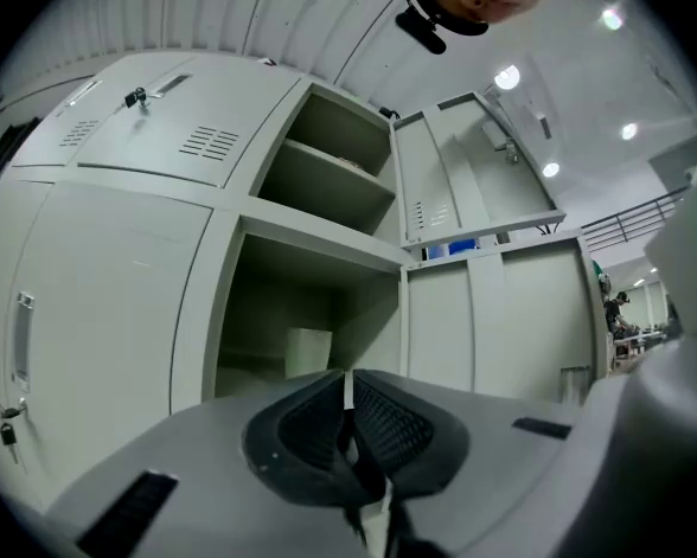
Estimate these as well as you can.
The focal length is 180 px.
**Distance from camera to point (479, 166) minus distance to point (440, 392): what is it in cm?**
around 18.2cm

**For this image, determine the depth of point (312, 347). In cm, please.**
around 25.3cm

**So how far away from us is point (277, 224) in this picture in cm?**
around 19.5cm

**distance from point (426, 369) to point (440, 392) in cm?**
around 18.4cm

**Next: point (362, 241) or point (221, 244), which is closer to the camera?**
point (221, 244)

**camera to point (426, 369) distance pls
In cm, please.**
around 22.3cm

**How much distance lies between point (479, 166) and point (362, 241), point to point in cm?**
around 26.2cm

